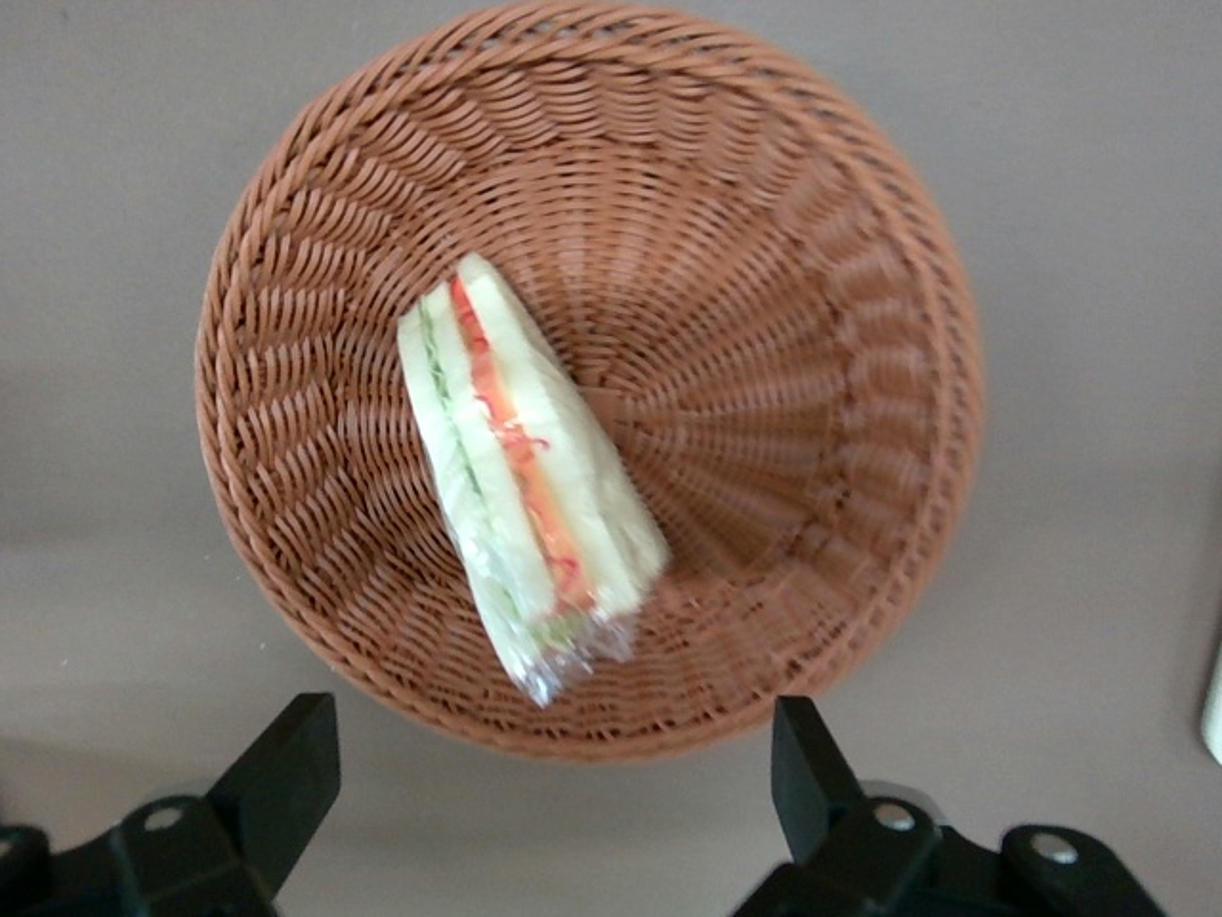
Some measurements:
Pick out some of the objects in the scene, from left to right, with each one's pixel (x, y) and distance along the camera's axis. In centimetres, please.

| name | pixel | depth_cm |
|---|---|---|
| wrapped sandwich | [560, 553] | 22.8 |
| brown wicker basket | [766, 312] | 30.3 |

